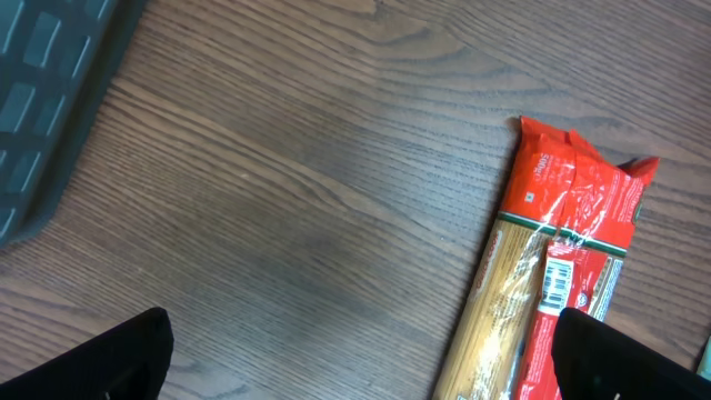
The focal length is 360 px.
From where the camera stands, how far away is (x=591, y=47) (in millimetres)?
246

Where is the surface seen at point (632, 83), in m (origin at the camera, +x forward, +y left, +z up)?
(0.247, -0.191, 0.081)

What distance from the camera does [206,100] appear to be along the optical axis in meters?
0.250

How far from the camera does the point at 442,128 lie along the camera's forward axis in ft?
0.819

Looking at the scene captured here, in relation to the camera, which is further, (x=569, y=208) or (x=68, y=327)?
(x=68, y=327)

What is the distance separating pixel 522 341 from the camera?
0.221 m

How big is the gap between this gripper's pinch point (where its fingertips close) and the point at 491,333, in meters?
0.163

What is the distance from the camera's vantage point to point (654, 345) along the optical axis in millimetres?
256

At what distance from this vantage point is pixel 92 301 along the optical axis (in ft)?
0.844

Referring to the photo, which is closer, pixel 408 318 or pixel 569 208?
pixel 569 208

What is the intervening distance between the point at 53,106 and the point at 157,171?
0.227 feet

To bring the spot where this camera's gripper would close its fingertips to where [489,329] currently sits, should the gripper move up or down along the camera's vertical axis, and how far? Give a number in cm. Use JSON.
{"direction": "down", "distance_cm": 4.7}

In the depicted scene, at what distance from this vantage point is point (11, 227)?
21.7 cm

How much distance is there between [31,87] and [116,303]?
0.153 metres

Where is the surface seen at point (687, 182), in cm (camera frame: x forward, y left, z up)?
(25.0, -23.1, 1.3)

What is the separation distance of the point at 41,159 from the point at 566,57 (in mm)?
338

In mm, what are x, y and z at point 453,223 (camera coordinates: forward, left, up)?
(252, -67, -16)

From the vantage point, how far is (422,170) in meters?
0.251

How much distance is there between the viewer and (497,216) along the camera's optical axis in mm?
239

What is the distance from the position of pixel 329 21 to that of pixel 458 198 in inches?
5.94

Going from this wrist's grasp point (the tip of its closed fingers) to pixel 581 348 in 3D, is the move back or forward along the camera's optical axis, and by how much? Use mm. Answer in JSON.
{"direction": "back", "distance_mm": 19}

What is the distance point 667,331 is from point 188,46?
39.4cm

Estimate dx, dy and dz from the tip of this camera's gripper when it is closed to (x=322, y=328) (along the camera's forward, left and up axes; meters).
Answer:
(0.161, 0.024, -0.057)

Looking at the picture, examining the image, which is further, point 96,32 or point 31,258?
point 31,258

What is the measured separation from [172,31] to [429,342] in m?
0.283
